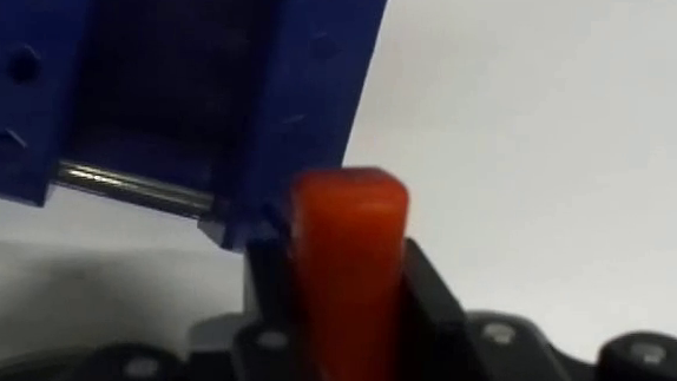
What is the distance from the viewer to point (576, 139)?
331 mm

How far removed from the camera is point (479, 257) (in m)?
0.324

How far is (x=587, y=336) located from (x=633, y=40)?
10.9 centimetres

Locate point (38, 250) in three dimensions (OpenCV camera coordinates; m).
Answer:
(-0.097, 0.019, 0.270)

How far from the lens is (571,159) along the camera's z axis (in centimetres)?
33.1

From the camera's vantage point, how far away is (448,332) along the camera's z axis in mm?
137

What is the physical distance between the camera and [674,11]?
13.43 inches

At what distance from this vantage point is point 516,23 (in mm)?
325

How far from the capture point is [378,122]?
1.028 ft

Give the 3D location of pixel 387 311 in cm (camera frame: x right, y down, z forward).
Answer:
(0.8, 2.1, 15.1)

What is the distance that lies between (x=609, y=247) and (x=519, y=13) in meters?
0.091

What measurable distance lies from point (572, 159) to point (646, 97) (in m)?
0.036

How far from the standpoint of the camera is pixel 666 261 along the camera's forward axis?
341 mm

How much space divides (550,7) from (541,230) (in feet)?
0.259

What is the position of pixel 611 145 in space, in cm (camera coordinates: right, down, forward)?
(9.8, -1.5, 33.5)

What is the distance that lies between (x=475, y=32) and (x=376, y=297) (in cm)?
19.0

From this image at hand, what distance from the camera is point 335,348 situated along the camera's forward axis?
0.492 ft
